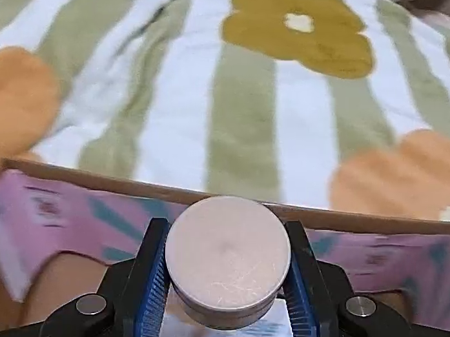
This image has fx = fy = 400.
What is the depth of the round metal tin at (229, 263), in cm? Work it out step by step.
Physical size ≈ 3.3 cm
Edges: (168, 233), (280, 289)
Size in pixels = √((280 - 168)² + (289 - 233)²) = 125 px
Distance from the camera = focal length · physical size / size in pixels = 400 · 3.3 / 125 = 10.6 cm
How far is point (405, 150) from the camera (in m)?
0.457
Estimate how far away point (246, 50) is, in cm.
56.7
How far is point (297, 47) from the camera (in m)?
0.628
